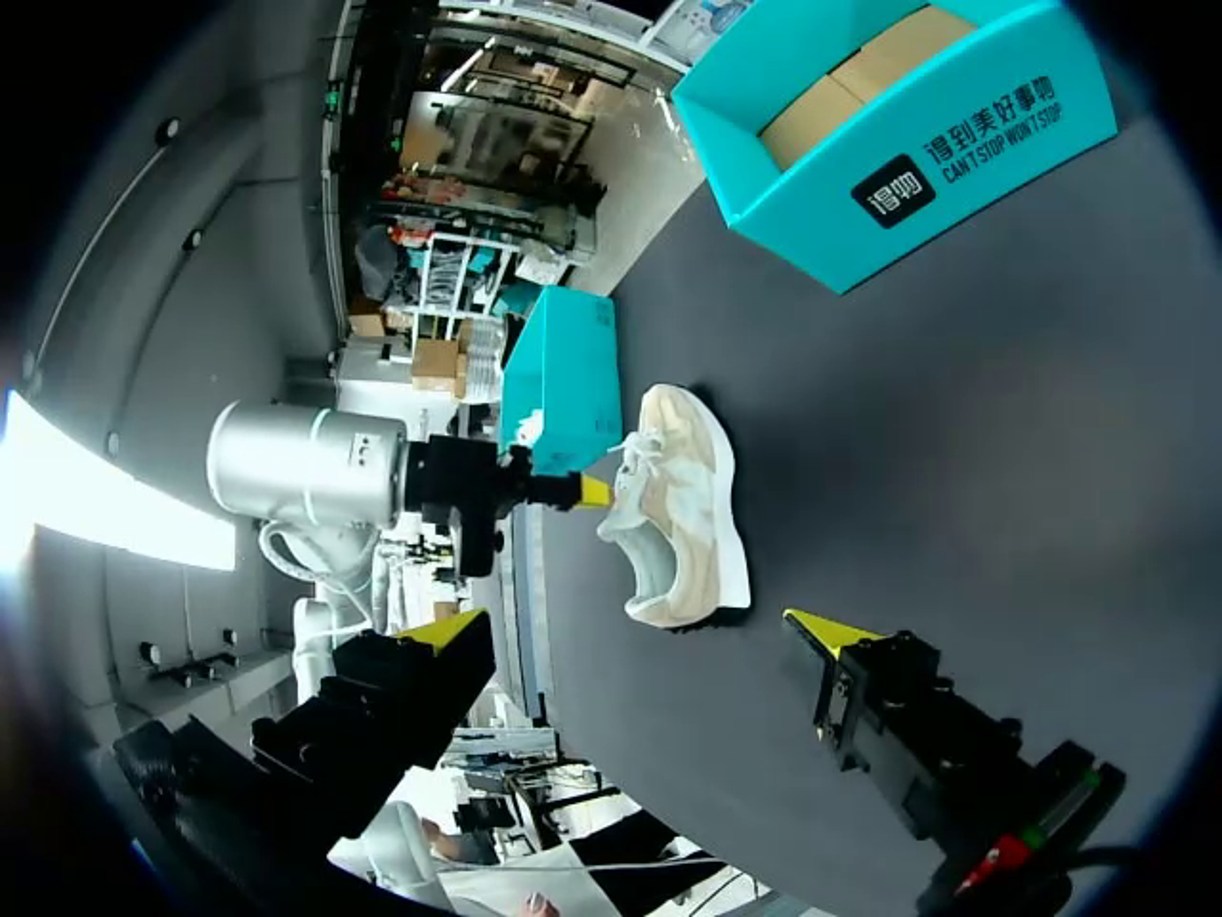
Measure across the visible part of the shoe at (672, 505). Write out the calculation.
Real size ~ 12.8 cm
Edges: (609, 513), (730, 498)
Size in pixels = sqrt((730 - 609)**2 + (513 - 498)**2) = 122 px
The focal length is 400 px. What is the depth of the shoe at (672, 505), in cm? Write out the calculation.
Depth = focal length * real size / size in pixels = 400 * 12.8 / 122 = 42.0 cm
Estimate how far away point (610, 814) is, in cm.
209.4
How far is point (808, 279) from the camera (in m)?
0.343
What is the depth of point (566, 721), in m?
0.869
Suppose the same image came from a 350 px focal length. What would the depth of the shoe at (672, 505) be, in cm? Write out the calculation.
Depth = focal length * real size / size in pixels = 350 * 12.8 / 122 = 36.7 cm
